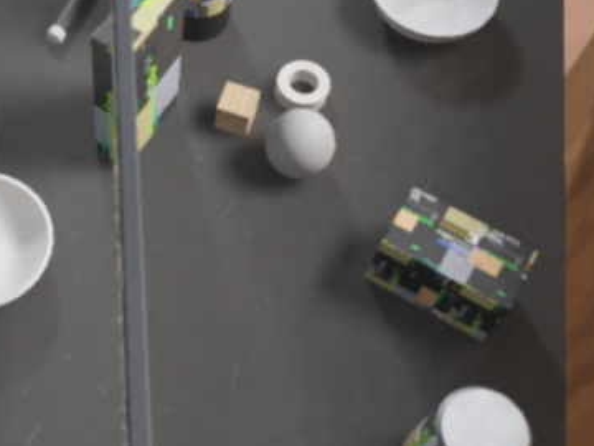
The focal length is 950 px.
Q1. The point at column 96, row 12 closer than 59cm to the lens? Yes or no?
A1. no

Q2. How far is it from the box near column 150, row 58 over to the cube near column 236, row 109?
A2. 13.1cm

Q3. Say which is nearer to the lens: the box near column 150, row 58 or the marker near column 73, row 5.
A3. the box

